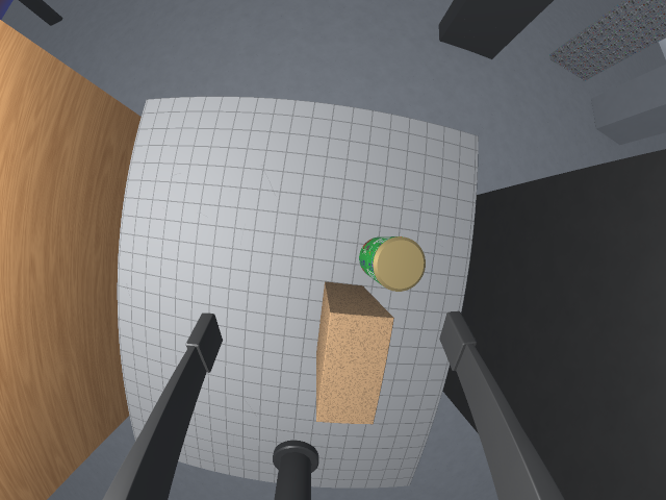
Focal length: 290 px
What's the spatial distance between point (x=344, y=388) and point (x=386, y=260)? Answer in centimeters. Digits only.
15.0
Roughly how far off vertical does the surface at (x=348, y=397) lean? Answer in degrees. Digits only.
90
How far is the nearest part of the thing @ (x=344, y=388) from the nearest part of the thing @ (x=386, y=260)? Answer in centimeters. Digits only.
1.8
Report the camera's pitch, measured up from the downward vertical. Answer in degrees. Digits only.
4
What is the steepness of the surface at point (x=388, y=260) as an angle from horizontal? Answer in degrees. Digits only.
0
